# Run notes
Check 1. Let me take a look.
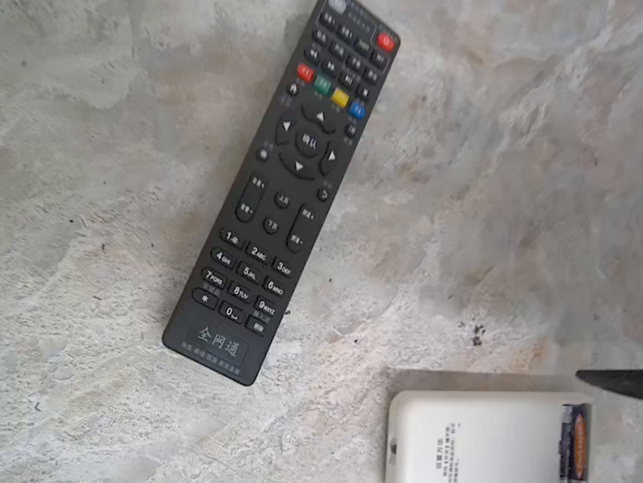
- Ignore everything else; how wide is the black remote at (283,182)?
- 4 cm
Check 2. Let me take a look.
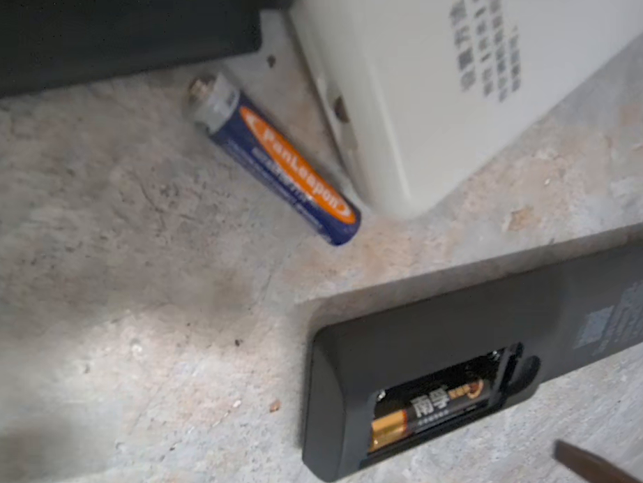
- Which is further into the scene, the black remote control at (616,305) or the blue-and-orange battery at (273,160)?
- the black remote control
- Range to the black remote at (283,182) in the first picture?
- 21 cm
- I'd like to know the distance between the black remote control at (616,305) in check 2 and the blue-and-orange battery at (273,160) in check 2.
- 15 cm
